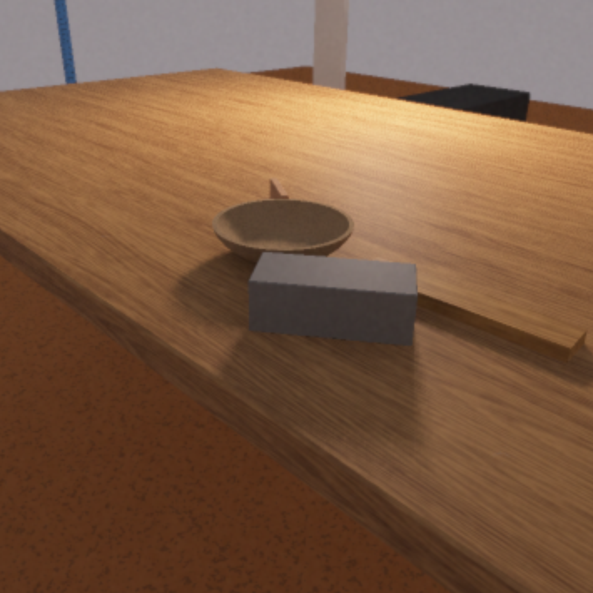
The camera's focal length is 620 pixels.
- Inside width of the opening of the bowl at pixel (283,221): 10.6 centimeters
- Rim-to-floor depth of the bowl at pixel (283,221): 2.2 centimeters
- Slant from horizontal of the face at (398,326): 90 degrees
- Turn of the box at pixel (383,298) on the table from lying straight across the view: 9 degrees
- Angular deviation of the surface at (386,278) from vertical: 90 degrees
